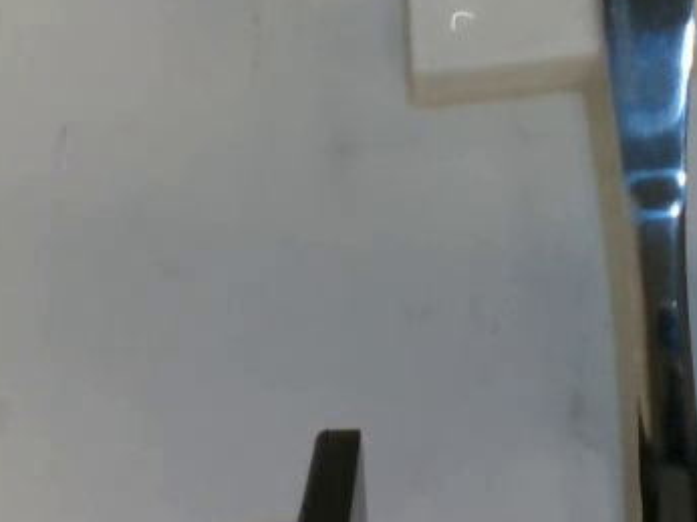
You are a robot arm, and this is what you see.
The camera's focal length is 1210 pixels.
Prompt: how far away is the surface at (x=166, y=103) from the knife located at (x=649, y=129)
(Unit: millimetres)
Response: 108 millimeters.

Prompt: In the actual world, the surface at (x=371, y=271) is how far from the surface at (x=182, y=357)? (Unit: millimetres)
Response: 45 millimeters.

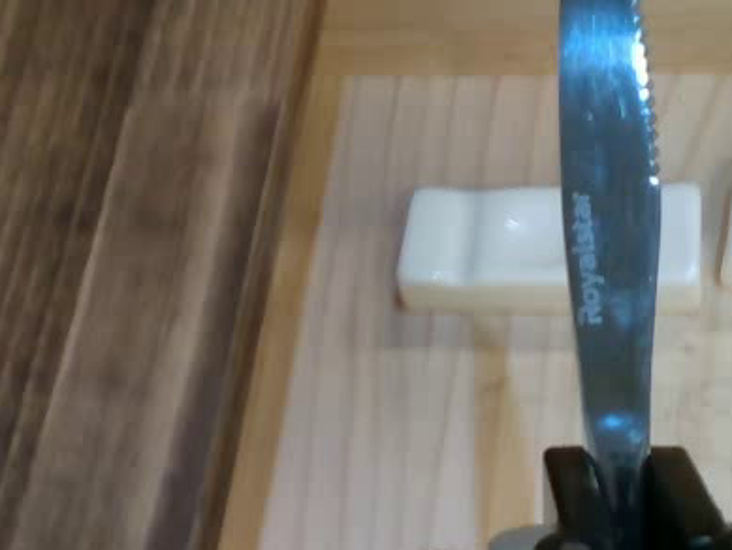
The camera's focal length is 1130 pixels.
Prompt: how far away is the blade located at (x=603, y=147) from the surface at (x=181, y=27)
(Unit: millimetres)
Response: 212 millimeters.

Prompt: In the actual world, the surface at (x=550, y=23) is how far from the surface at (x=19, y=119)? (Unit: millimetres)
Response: 189 millimeters.

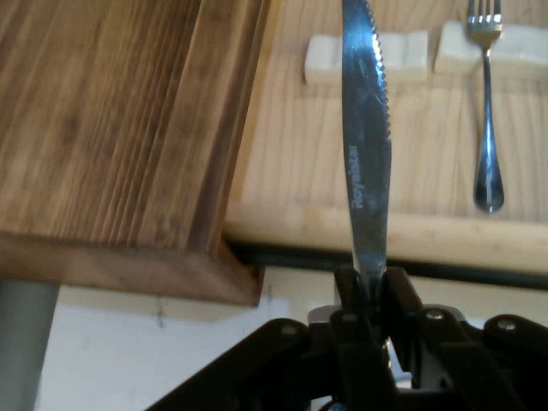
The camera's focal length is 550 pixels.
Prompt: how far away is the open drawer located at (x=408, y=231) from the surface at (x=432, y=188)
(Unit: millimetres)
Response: 116 millimeters.

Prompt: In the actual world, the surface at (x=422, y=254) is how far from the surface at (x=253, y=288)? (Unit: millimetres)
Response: 145 millimeters.

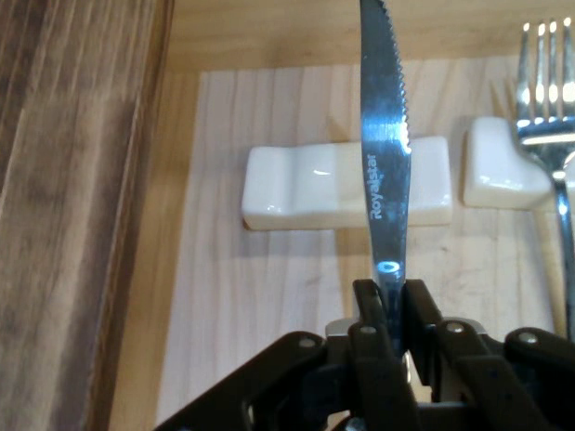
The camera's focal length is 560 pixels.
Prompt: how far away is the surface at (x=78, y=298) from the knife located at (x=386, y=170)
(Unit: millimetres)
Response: 110 millimeters.

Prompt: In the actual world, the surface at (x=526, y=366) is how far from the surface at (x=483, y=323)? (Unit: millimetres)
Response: 140 millimeters.

